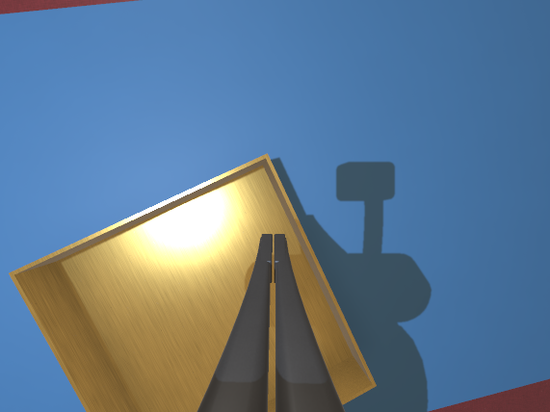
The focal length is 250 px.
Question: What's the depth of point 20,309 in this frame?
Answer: 25.5 centimeters.

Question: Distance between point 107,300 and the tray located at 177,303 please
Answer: 7.3 centimeters.

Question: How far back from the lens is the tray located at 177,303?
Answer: 26.9 centimeters.

